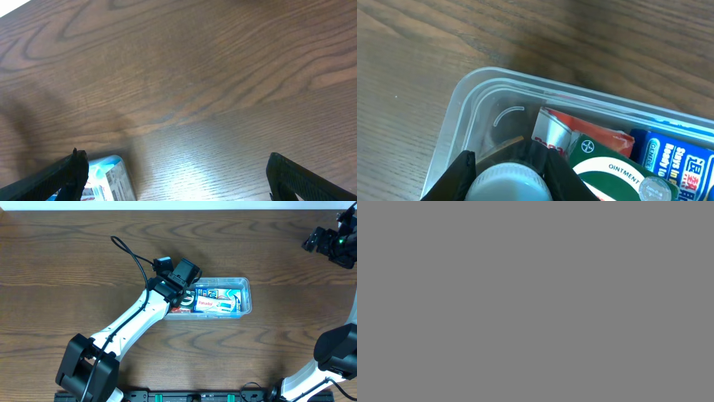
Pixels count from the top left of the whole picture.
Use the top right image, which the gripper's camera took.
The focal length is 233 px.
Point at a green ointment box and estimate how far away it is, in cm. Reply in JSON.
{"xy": [608, 169], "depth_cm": 14.5}
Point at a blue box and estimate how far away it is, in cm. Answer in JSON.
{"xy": [683, 159], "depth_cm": 16.8}
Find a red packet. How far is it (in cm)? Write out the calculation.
Position in the image: (597, 136)
Edge pixels: (554, 110), (632, 148)
Span in pixels = √((632 - 554)² + (148 - 110)²) = 87 px
True span ≈ 6.5 cm
Distance = focal length · true span / span in pixels = 233 · 6.5 / 87 = 17.4 cm
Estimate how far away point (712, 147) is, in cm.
17.6
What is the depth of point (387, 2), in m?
0.22
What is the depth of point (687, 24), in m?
0.21
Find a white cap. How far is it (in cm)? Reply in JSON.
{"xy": [507, 189], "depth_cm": 7.2}
